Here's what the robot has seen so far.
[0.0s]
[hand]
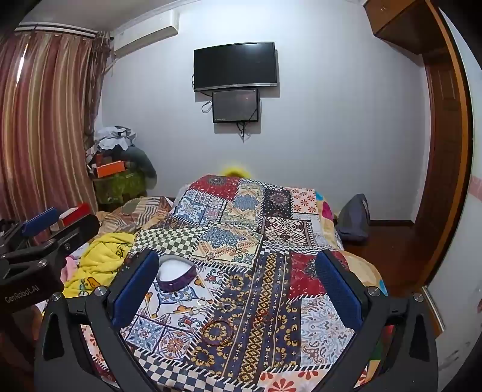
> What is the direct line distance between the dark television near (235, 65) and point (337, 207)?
1.59 meters
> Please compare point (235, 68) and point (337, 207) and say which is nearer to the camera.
Point (235, 68)
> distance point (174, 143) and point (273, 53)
1.24 meters
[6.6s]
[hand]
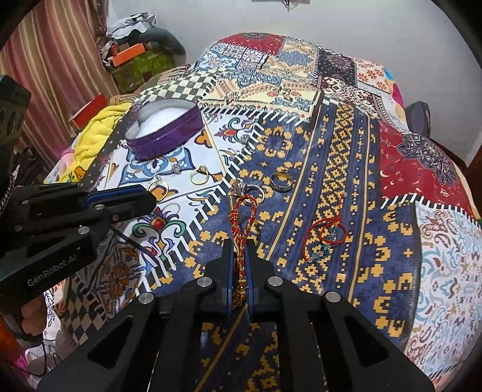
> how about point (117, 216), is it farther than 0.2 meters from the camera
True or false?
False
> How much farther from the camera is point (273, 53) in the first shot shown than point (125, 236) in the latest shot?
1.03 meters
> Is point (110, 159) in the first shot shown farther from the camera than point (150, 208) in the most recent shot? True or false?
True
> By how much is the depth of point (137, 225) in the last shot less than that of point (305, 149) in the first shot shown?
1.35 meters
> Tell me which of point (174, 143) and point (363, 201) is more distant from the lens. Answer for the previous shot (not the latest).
Point (174, 143)
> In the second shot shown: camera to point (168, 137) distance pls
0.20 meters
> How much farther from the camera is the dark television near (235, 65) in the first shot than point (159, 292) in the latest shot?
1.17 meters
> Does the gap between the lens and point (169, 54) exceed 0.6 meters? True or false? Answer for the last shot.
True
